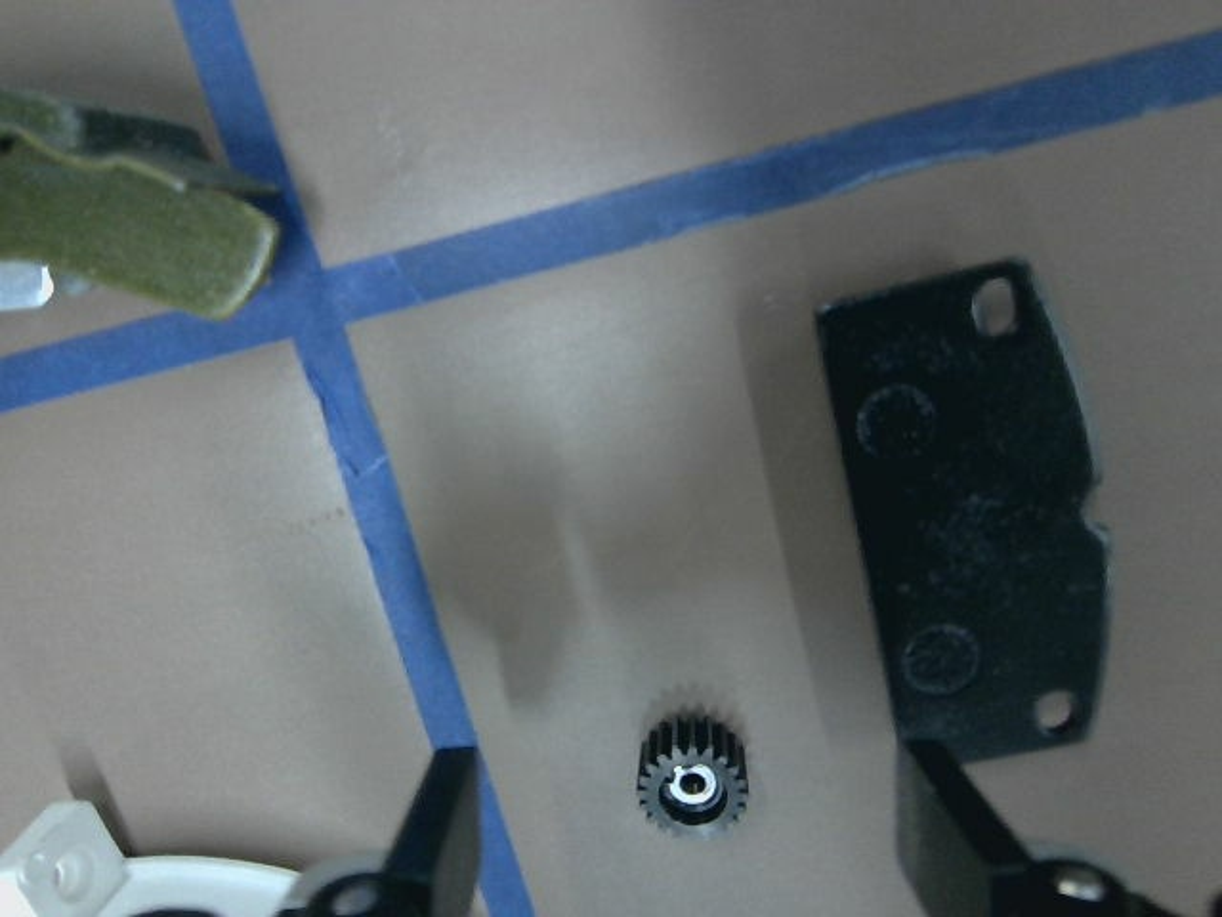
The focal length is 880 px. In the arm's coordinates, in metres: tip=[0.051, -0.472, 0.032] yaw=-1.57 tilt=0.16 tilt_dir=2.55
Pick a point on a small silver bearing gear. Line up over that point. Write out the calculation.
Small silver bearing gear: at (694, 763)
Going straight down, the gripper lands at: (687, 687)
Error right in the picture ≈ 0.002 m
Error up in the picture ≈ -0.012 m
Picture right, in the arm's axes = (cos(yaw), sin(yaw)) = (cos(-1.57), sin(-1.57)) = (0.001, -1.000)
Picture up, in the arm's axes = (-sin(yaw), cos(yaw)) = (1.000, 0.001)
Move = error right · picture right + error up · picture up = 0.002 · (0.001, -1.000) + (-0.012) · (1.000, 0.001) = (-0.012, -0.002) m
New position = tip + move = (0.051, -0.472) + (-0.012, -0.002) = (0.039, -0.474) m
Length of the move = √((-0.012)² + (-0.002)²) = 0.012 m
Lined up to begin with (within 0.02 m)? 0.012 < 0.02, so yes
